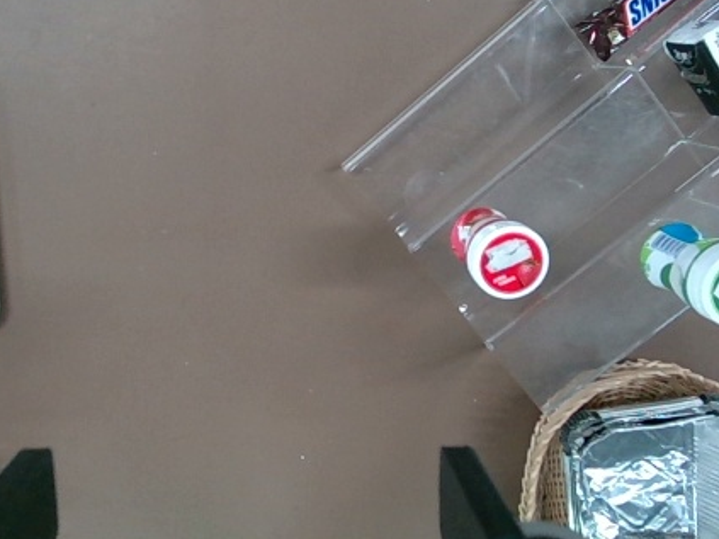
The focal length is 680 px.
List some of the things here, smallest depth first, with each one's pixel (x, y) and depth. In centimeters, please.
1. white red container: [507, 259]; 42.7 cm
2. clear plastic bin: [536, 75]; 57.8 cm

